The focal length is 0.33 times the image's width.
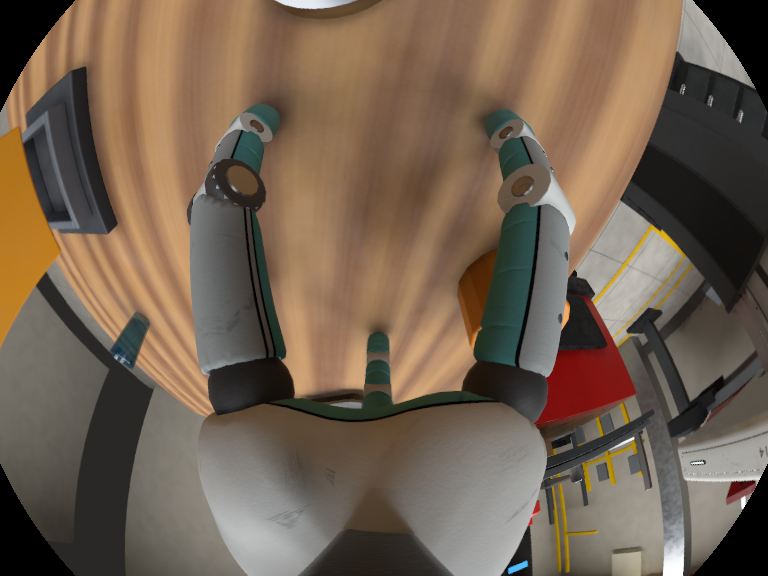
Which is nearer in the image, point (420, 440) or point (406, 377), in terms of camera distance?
point (420, 440)

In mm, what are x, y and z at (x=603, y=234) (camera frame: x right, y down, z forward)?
(1300, -317, 1088)

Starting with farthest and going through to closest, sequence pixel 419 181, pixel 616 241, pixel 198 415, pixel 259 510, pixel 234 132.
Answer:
pixel 198 415
pixel 616 241
pixel 419 181
pixel 234 132
pixel 259 510

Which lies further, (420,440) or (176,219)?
(176,219)

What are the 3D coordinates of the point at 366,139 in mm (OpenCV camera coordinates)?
(-8, -68, 103)

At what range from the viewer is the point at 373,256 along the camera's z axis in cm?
15.3

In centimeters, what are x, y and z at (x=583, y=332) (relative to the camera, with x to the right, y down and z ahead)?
(84.8, 18.9, 83.8)

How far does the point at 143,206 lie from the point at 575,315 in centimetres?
130.1

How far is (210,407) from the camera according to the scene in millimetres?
454

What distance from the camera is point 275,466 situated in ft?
0.095

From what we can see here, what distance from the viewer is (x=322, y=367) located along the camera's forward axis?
260 millimetres

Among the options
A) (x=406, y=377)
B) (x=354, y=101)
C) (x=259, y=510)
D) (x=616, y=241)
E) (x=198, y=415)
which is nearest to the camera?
(x=259, y=510)

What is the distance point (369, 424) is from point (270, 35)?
141mm

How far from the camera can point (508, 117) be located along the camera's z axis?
2.92 inches

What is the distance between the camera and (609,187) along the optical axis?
10.9cm

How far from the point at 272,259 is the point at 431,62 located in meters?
0.142

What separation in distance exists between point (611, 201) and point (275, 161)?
0.208 meters

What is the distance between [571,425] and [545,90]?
50.70 inches

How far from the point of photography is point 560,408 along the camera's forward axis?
2.017 ft

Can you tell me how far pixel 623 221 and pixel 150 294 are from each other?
1906mm

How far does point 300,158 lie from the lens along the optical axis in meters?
0.108

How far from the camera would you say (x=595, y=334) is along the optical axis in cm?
84.5

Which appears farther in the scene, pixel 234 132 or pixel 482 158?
pixel 482 158
